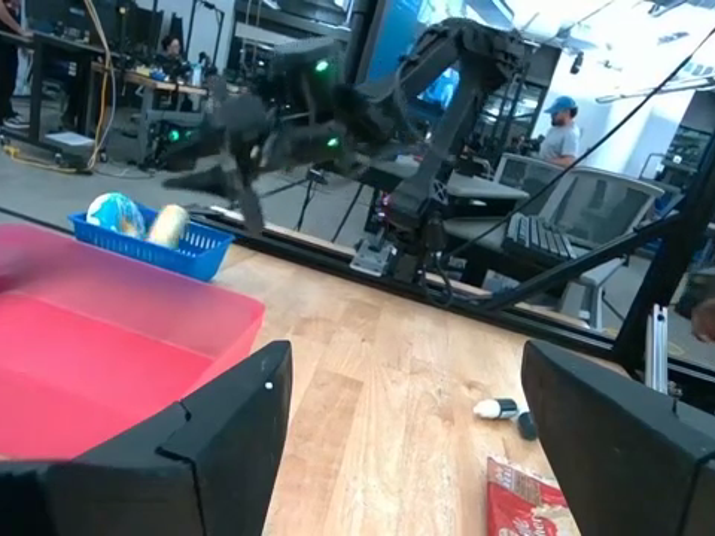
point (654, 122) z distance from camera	134.0 in
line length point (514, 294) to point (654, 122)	135.5 in
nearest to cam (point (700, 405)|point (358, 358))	point (358, 358)
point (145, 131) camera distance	167.2 in
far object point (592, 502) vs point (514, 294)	point (514, 294)
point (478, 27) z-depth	24.9 in
